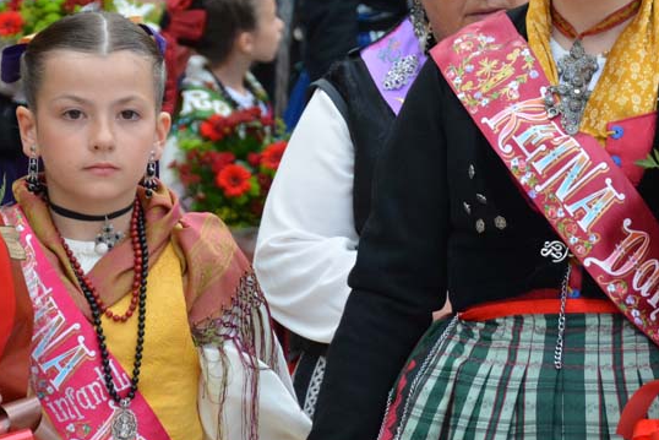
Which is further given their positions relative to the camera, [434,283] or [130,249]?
[130,249]

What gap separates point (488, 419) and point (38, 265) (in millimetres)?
971

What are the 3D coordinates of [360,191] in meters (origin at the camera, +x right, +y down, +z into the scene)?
(0.06, -0.05, 3.77)

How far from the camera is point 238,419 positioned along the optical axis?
3525 mm

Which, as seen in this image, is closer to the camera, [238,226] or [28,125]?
[28,125]

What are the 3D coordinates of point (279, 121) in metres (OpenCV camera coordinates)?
(-0.14, -0.28, 5.80)

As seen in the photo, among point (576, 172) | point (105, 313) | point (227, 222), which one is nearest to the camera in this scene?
point (576, 172)

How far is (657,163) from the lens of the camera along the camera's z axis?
2729 millimetres

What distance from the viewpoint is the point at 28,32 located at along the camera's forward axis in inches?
231

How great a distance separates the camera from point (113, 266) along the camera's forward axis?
350cm

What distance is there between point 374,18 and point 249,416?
8.71 feet

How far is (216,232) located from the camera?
11.9ft

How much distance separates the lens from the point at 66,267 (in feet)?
11.4

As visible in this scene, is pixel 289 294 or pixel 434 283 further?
pixel 289 294

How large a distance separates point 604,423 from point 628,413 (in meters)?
0.05

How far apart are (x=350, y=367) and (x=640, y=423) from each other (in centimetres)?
48

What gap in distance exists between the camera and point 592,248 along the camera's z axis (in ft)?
9.07

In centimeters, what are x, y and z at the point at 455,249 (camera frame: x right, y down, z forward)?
(18, 4, 294)

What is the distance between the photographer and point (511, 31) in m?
2.96

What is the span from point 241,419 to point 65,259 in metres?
0.40

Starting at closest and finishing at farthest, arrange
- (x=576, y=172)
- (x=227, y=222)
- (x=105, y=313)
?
(x=576, y=172) → (x=105, y=313) → (x=227, y=222)

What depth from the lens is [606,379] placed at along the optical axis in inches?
108

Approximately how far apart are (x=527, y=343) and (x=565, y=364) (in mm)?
66
